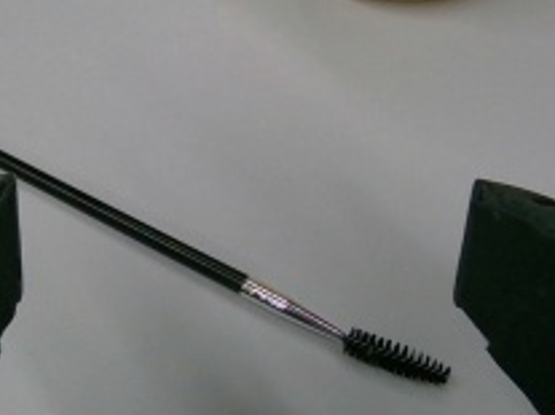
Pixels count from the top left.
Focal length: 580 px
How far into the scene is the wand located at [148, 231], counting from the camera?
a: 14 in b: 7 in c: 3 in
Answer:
b
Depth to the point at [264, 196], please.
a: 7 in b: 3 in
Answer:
a
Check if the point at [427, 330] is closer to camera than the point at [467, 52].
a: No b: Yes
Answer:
b
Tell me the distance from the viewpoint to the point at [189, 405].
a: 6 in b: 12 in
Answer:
a
